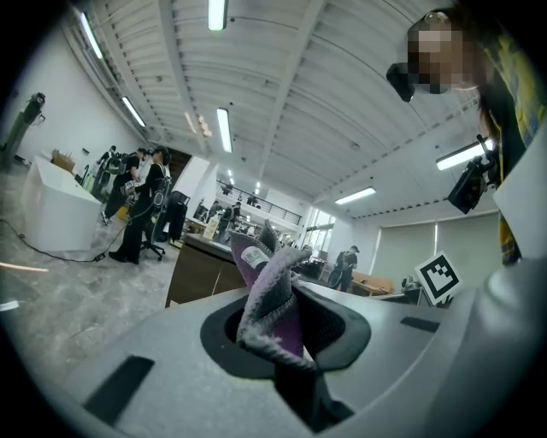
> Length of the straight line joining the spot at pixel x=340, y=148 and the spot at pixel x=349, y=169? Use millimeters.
621 mm
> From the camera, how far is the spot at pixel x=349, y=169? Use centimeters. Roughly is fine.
252 cm
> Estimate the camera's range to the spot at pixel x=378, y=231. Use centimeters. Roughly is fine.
359 cm
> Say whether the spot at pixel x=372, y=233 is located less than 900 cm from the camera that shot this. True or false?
True
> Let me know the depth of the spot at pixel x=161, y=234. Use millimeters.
1631 mm
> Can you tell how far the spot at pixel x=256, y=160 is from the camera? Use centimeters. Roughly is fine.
346 cm
